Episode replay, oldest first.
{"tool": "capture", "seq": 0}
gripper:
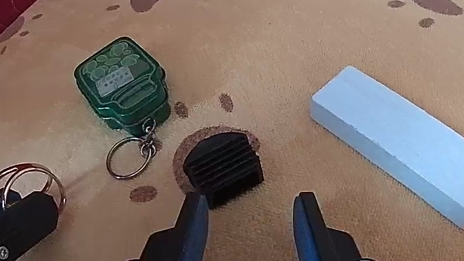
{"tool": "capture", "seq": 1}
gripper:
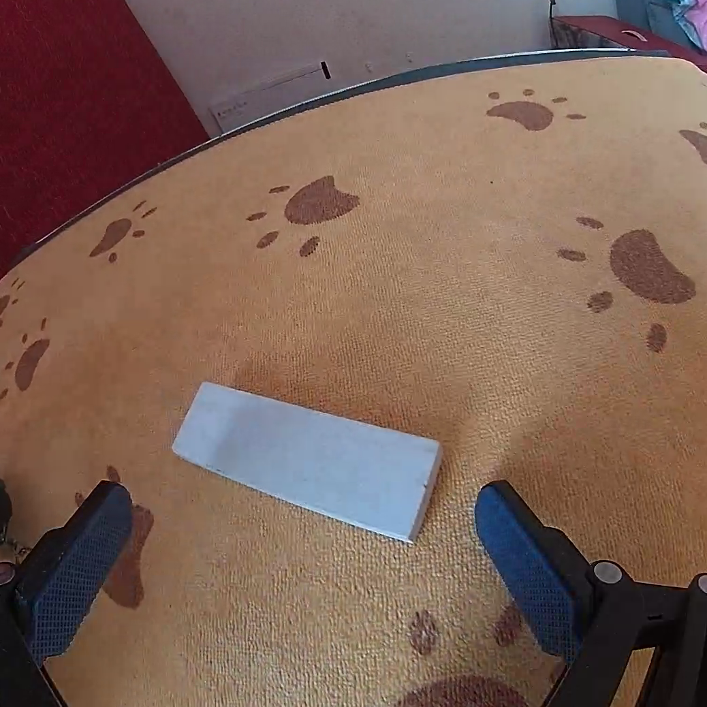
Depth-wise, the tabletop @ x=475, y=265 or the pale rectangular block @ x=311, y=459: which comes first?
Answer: the pale rectangular block
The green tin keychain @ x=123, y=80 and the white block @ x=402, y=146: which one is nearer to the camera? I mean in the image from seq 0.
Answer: the white block
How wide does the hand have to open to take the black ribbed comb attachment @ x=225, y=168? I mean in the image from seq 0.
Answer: about 0.031 m
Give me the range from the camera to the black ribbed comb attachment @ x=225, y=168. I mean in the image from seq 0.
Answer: about 0.147 m
